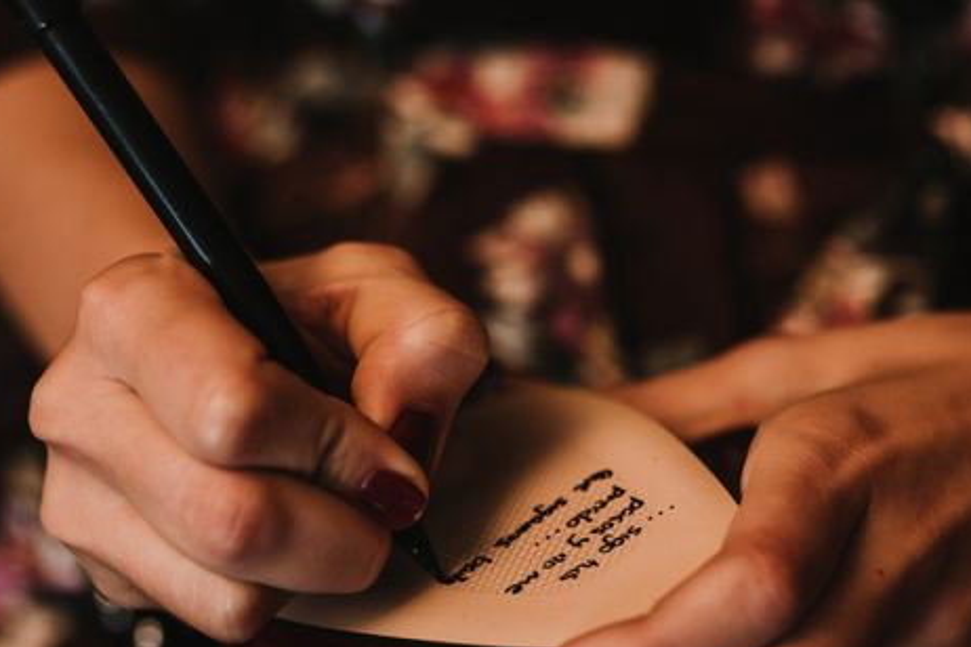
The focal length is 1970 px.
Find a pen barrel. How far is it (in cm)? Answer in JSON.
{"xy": [167, 183], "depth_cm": 39.1}
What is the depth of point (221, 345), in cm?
37.7
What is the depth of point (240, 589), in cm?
39.3
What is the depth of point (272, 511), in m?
0.379
